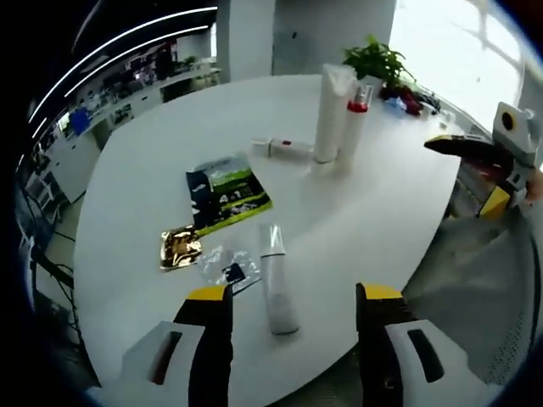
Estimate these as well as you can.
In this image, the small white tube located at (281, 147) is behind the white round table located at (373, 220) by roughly 6.5 cm.
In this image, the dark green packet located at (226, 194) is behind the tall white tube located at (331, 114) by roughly 5.3 cm.
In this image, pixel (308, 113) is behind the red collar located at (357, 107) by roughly 27.2 cm.
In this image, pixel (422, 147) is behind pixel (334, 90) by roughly 25.9 cm.
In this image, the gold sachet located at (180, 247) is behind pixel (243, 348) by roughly 6.7 cm.
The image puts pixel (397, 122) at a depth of 55.5 cm.
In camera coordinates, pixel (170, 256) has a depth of 19.8 cm.
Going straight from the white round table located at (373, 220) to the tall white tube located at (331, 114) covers 16.6 cm.
